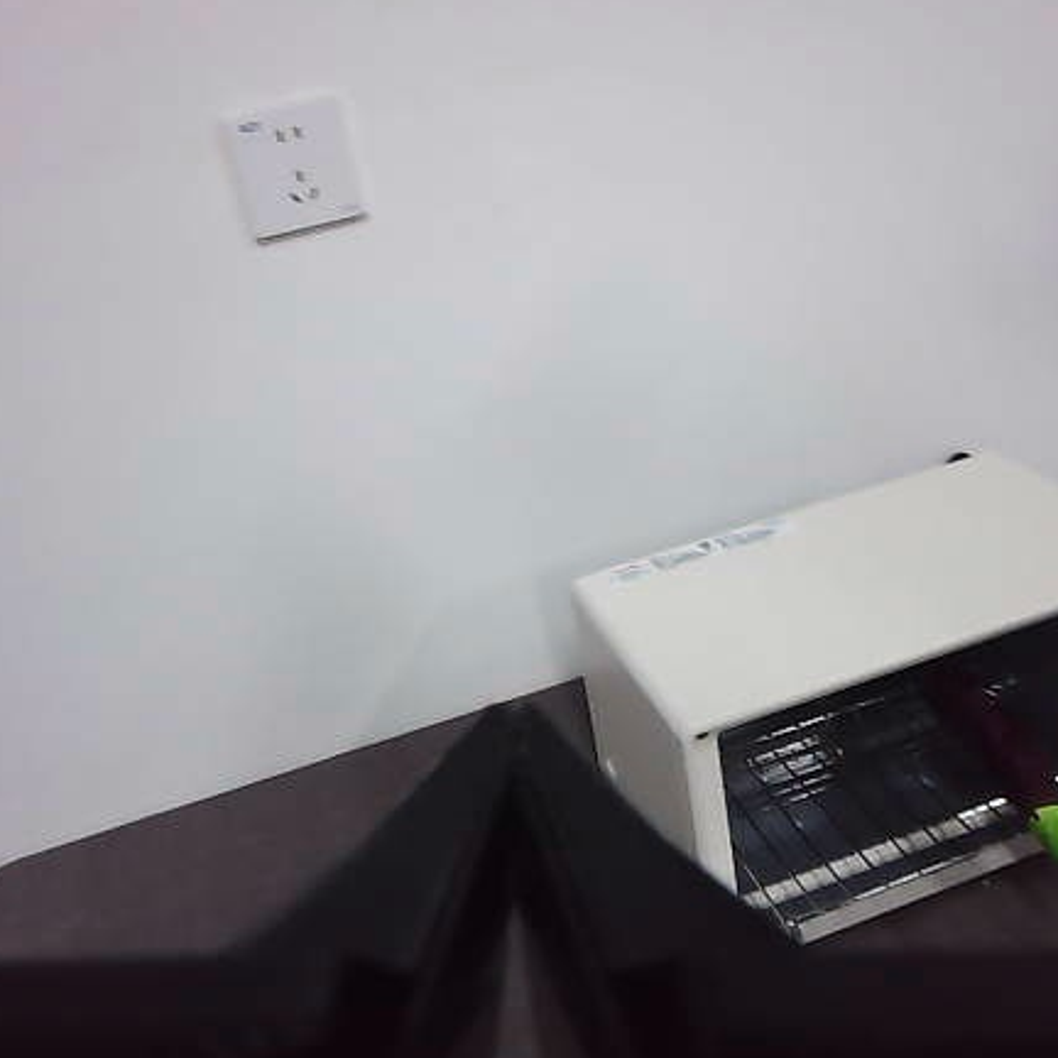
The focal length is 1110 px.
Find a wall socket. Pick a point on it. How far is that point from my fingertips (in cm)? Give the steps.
Where the fingertips would meet: pixel (519, 785), depth ≈ 12.3 cm
Wall socket: pixel (292, 162), depth ≈ 81.7 cm
Forward = object depth − fingertip depth = 81.7 − 12.3 = 69.4 cm
Right of the fingertips ≈ -16.1 cm
Down from the fingertips ≈ -29.1 cm
Straight-line distance = √(forward² + right² + down²) = √(69.4² + (-16.1)² + (-29.1)²) = 77.0 cm
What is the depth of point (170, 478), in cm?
88.3
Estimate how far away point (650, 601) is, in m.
0.768
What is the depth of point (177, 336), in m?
0.842
